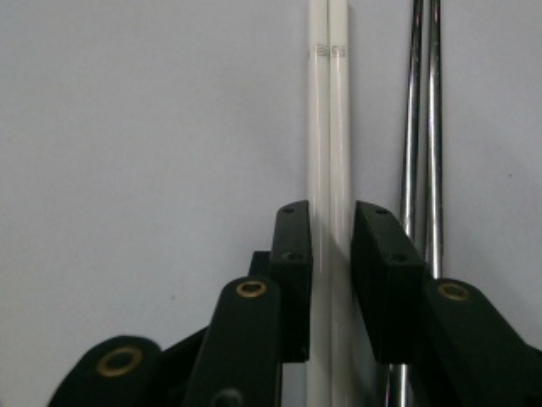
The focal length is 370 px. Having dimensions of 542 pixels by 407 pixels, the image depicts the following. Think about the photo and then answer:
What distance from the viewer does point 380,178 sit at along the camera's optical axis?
0.113 m

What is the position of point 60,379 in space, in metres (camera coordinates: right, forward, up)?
(-0.056, 0.101, -0.047)

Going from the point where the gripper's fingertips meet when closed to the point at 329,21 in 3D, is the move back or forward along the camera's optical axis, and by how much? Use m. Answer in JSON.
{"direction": "forward", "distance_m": 0.024}

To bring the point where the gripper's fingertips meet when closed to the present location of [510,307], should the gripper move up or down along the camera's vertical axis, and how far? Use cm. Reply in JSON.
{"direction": "down", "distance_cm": 2.2}

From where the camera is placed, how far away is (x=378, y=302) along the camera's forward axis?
0.070 metres

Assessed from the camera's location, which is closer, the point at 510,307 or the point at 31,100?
the point at 510,307

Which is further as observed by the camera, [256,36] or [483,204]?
[256,36]

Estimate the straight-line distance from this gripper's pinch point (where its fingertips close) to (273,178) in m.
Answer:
0.021

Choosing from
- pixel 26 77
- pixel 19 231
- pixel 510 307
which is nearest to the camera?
pixel 510 307

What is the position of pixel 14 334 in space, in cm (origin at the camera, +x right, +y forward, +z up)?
(-7.1, 10.7, -3.7)

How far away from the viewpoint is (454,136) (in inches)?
4.56

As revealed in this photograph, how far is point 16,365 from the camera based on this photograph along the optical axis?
0.104 meters

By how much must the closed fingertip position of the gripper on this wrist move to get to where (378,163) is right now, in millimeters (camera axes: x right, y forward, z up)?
(18, 3, 19)

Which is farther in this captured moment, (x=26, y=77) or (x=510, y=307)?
(x=26, y=77)

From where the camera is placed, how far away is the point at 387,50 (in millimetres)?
130

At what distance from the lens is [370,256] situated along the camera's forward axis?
0.076 m

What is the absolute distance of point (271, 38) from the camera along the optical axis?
13.6cm

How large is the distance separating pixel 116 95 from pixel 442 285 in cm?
12.2

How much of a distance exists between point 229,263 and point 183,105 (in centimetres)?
5.8

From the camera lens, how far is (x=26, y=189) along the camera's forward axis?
0.123 metres

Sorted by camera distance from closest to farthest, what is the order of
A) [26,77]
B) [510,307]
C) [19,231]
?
[510,307]
[19,231]
[26,77]

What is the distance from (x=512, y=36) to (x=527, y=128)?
3.9 centimetres

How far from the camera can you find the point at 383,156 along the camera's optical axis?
0.116 meters

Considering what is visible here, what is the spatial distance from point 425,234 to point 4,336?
0.123 m

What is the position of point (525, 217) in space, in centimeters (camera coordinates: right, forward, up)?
(7.6, 10.4, -0.4)

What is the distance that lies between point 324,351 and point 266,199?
4.8cm

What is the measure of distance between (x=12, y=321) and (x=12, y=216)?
0.033 meters
